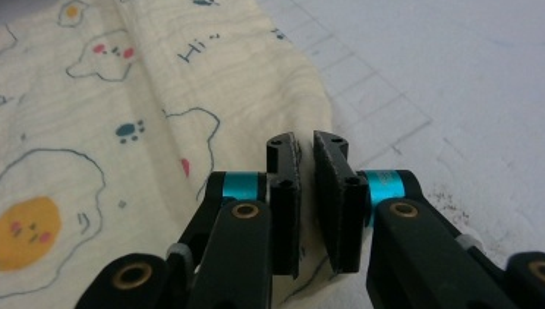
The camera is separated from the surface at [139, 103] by 18.3 cm.
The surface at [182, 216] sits 14.2 cm from the camera.
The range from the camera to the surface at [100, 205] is 15.2 cm.
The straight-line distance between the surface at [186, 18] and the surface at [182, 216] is 12.4 cm.
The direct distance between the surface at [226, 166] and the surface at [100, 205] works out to 6.7 cm.
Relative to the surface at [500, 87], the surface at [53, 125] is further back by 3.4 cm.
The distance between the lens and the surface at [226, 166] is 13.8 cm.
